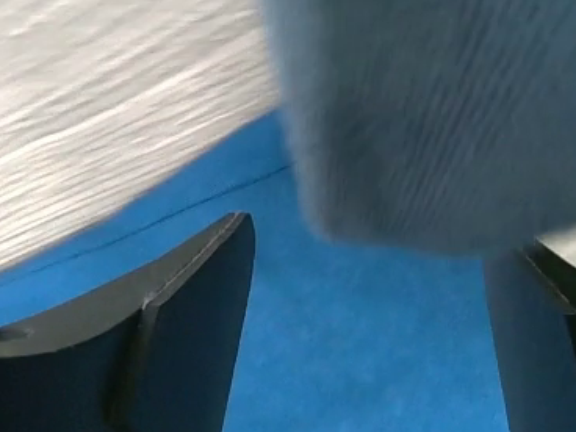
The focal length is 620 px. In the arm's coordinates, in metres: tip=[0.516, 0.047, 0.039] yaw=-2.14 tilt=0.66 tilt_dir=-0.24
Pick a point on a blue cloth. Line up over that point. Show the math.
Blue cloth: at (367, 414)
Spot straight below the gripper: (381, 208)
Gap right in the image ≈ -0.005 m
Gap up in the image ≈ -0.068 m
Image right, in the arm's axes = (cos(yaw), sin(yaw)) = (cos(-2.14), sin(-2.14)) = (-0.539, -0.842)
Image up, in the arm's axes = (-sin(yaw), cos(yaw)) = (0.842, -0.539)
Move = gap right · image right + gap up · image up = -0.005 · (-0.539, -0.842) + (-0.068) · (0.842, -0.539) = (-0.055, 0.041) m
Target = tip + move = (0.516, 0.047) + (-0.055, 0.041) = (0.461, 0.088) m
Length of the move = √((-0.055)² + 0.041²) = 0.069 m
Lined up before moving (within 0.02 m)? 0.069 ≥ 0.02, so no
